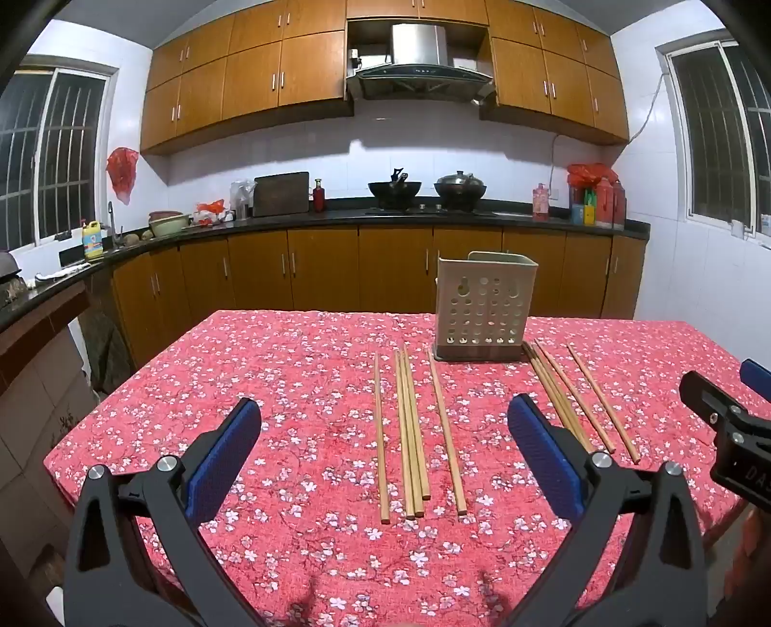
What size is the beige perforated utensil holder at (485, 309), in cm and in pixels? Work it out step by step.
Physical span ≈ 15.9 cm
Edges: (482, 362), (488, 251)
Span in pixels = sqrt((488 - 482)^2 + (362 - 251)^2) = 111 px
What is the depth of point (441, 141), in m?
1.780
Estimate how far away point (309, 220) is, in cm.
145.1
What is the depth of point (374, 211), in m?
1.622
